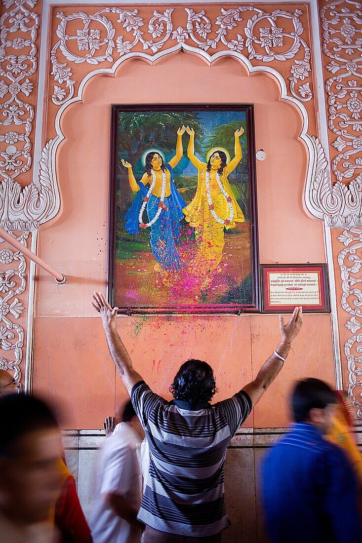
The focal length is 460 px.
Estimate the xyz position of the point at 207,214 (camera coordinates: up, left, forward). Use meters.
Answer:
(0.45, -0.21, 3.69)

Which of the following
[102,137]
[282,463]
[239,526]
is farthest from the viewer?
[102,137]

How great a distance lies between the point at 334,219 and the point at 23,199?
2503 mm

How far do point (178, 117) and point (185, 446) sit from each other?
2819 mm

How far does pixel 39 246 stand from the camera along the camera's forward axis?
3680mm

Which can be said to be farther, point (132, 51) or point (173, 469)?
point (132, 51)

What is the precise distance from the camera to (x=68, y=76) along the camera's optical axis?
12.9 ft

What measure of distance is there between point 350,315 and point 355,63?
2.14 meters

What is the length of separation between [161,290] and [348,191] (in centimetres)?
170

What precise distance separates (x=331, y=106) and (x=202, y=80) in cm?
111

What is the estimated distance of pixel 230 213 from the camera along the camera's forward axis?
145 inches

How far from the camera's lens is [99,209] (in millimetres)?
3734

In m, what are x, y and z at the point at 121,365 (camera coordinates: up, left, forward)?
(-0.45, 0.29, 2.22)

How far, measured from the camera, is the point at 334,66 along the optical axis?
391cm

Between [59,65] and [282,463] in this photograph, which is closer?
[282,463]

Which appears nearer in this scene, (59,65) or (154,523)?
(154,523)

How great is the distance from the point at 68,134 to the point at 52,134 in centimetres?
13

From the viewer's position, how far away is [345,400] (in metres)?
2.80

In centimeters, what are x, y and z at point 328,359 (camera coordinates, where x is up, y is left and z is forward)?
(-67, -112, 350)

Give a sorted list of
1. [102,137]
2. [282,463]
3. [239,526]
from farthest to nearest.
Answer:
1. [102,137]
2. [239,526]
3. [282,463]

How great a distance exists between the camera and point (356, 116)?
3.82 metres

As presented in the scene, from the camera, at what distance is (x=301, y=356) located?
3498 mm

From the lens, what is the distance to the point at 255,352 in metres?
3.49
